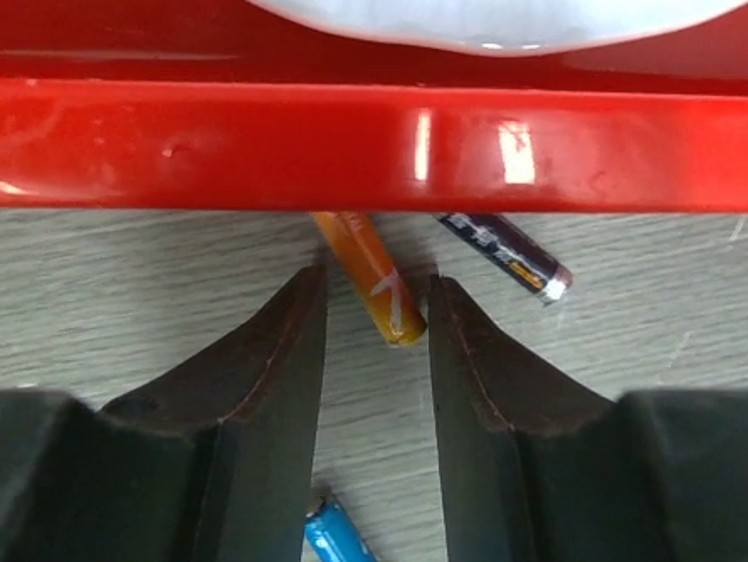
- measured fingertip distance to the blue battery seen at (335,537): 6 centimetres
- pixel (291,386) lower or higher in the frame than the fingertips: lower
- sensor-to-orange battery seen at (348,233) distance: 15 centimetres
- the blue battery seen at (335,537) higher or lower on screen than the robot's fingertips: lower
